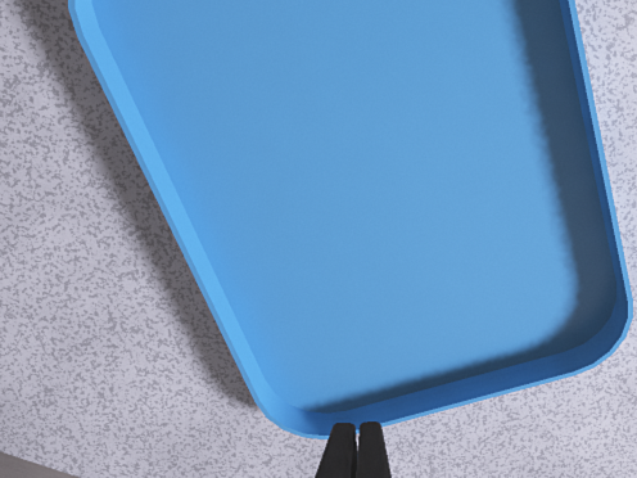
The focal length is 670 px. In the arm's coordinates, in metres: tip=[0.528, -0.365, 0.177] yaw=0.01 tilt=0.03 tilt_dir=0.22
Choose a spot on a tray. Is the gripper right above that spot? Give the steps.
Tray: pixel (366, 130)
Going straight down, the gripper lands at: (368, 134)
Error right in the image ≈ -0.001 m
Error up in the image ≈ 0.002 m
Image right, in the arm's axes = (cos(yaw), sin(yaw)) = (cos(0.01), sin(0.01)) = (1.000, 0.010)
Image up, in the arm's axes = (-sin(yaw), cos(yaw)) = (-0.010, 1.000)
Move = error right · image right + error up · image up = -0.001 · (1.000, 0.010) + 0.002 · (-0.010, 1.000) = (-0.001, 0.002) m
Target = tip + move = (0.528, -0.365) + (-0.001, 0.002) = (0.527, -0.363) m
Distance to move = √((-0.001)² + 0.002²) = 0.002 m
Lined up (within 0.02 m)? 0.002 < 0.02, so yes
